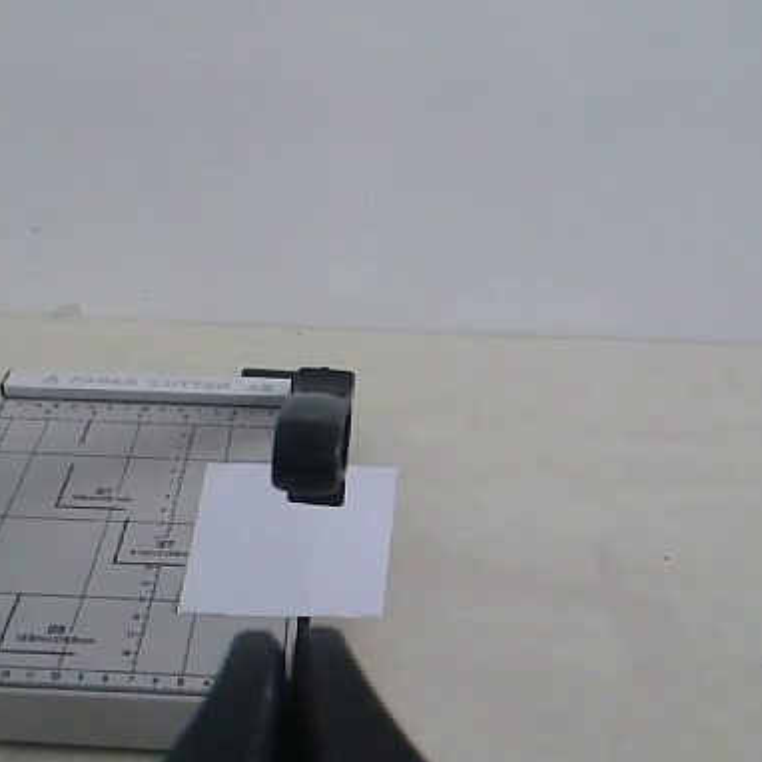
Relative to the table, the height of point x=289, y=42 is 193 mm.
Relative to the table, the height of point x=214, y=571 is 38 mm.
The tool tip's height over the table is 250 mm.
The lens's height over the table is 346 mm.
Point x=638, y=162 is 126 mm above the table.
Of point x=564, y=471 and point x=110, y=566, point x=564, y=471 is lower.
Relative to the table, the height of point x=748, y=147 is 136 mm.
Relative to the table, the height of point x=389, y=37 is 196 mm.
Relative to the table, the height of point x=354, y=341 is 0 mm.
